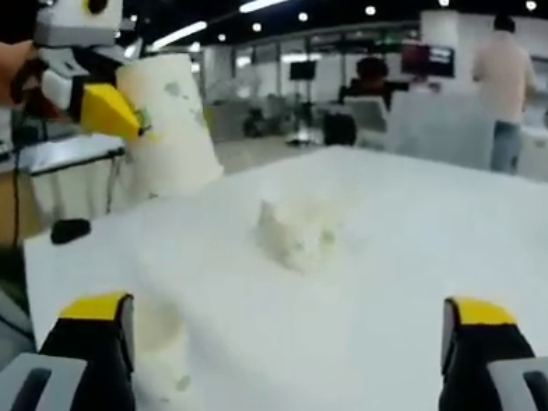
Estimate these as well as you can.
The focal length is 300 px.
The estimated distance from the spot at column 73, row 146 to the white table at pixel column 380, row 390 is 3 feet.
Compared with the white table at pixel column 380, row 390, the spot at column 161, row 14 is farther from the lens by 14 feet.
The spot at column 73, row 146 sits 2 feet from the camera.
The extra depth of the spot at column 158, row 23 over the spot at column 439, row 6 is 4 feet.
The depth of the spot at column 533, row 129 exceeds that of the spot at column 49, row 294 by 5 feet.
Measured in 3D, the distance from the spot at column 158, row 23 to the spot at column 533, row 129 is 21 feet.
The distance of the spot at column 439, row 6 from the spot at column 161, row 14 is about 17 feet.
